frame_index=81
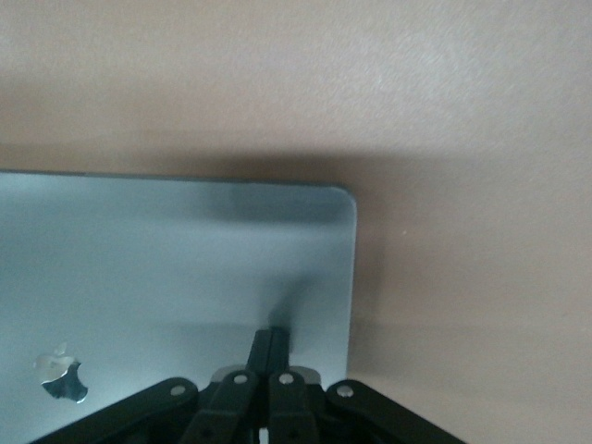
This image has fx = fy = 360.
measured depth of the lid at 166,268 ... 167 mm
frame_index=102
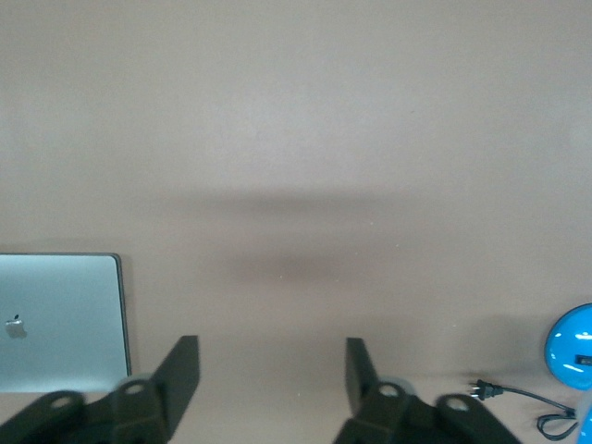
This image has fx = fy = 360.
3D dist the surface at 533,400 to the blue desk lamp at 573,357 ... 92 mm
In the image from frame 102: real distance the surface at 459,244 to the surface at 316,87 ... 294 mm
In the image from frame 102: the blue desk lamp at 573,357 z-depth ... 526 mm
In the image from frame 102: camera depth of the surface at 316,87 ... 465 mm
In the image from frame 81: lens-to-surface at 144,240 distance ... 165 mm
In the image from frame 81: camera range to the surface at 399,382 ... 174 mm
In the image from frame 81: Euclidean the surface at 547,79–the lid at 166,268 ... 176 mm
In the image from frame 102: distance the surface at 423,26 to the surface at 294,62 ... 170 mm
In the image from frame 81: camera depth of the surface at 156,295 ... 172 mm
